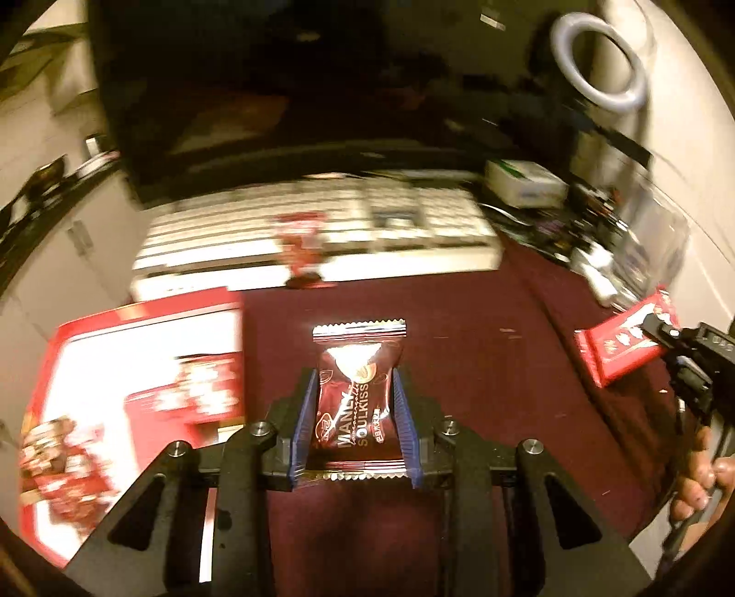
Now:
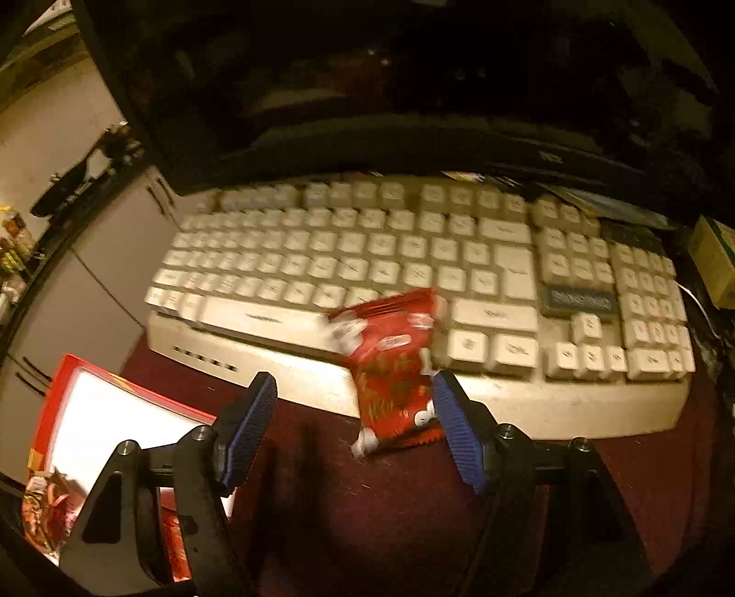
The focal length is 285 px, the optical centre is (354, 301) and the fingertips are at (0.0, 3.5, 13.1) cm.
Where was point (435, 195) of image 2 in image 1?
[309, 185]
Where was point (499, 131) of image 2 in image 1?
[343, 147]
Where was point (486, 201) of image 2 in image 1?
[337, 183]
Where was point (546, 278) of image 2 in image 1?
[370, 208]
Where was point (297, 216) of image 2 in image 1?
[232, 205]
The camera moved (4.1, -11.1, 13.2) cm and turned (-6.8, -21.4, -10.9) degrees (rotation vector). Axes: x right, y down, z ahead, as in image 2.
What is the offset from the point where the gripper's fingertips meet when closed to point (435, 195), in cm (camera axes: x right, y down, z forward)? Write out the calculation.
In image 1: (309, 185)
Lens distortion: too large to triangulate
Depth by eye ≈ 17.3 cm
Right of the camera ≈ 5.3 cm
Down from the camera ≈ -7.0 cm
Offset = (right, down, depth) - fingertips = (5.3, -7.0, 17.3) - (0.0, 3.5, 13.1) = (5.3, -10.5, 4.2) cm
Is that point where the fingertips would close? no
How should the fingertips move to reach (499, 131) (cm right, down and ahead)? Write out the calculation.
In image 1: (343, 147)
Lens distortion: too large to triangulate
Depth by eye ≈ 14.3 cm
Right of the camera ≈ 9.5 cm
Down from the camera ≈ -11.1 cm
Offset = (right, down, depth) - fingertips = (9.5, -11.1, 14.3) - (0.0, 3.5, 13.1) = (9.5, -14.6, 1.2) cm
Is that point where the fingertips would close? no
